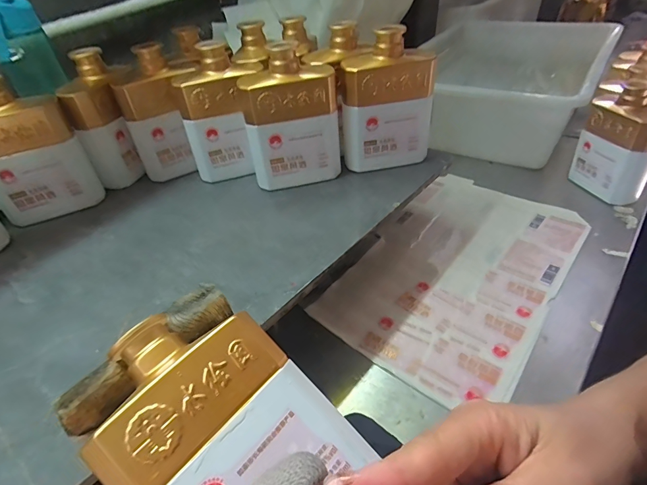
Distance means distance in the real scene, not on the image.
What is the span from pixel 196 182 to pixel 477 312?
41.4 cm

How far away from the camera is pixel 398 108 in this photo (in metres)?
0.470

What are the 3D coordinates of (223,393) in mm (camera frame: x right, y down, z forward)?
(-57, 86, 219)

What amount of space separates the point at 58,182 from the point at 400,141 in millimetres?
435

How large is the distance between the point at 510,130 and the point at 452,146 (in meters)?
0.116

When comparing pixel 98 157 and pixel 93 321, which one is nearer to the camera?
pixel 93 321

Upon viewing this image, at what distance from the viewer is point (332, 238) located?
1.403 feet

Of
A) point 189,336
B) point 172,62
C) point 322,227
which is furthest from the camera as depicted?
point 172,62

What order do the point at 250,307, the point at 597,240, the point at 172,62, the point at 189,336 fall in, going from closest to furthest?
1. the point at 189,336
2. the point at 250,307
3. the point at 172,62
4. the point at 597,240

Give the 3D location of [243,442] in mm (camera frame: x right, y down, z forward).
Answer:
(-44, 110, 212)

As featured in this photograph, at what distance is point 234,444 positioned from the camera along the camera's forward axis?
0.210 m

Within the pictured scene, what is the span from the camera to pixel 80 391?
0.734ft

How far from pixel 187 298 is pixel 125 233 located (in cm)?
24.4

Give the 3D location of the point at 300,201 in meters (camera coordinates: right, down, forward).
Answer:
(-0.030, -0.053, 0.492)

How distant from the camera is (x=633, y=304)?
1122 mm

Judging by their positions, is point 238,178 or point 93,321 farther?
point 238,178

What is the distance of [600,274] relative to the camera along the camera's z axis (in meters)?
0.514

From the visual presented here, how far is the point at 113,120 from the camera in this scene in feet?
1.626

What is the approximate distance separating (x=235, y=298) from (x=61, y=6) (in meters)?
0.695

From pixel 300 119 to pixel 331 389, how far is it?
1.020 feet

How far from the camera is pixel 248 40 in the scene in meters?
0.532

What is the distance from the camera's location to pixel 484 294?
0.501 meters

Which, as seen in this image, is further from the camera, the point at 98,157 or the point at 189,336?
the point at 98,157
